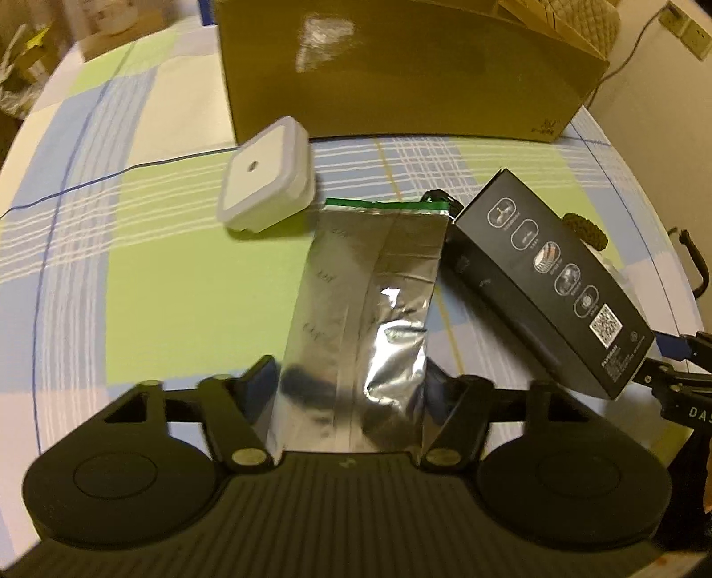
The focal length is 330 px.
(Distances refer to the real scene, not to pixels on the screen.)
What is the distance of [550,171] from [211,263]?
0.321m

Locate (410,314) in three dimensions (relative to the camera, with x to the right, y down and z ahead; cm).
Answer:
(2.4, 1.2, 12.6)

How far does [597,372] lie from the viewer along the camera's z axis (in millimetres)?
123

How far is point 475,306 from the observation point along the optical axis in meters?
0.208

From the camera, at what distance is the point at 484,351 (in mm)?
197

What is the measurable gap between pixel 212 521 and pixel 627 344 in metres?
0.181

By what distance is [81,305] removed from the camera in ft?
0.566

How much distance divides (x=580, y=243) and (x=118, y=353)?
264 mm

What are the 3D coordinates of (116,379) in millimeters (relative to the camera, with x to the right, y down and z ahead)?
(-140, 58, 159)

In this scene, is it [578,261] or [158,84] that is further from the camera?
[158,84]

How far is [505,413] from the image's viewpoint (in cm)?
8.3

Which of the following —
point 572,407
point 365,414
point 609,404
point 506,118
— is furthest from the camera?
point 506,118

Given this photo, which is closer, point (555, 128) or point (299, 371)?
point (299, 371)

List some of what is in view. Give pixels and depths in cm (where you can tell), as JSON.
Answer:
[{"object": "white square lidded container", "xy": [267, 187], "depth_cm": 17.1}, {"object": "silver foil pouch", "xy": [365, 285]}, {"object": "black product box", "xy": [548, 285], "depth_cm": 13.2}]

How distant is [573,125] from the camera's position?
1.092ft

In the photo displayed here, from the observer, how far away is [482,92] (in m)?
0.223

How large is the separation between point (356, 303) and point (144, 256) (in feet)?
0.508

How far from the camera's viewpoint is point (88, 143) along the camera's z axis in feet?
0.737
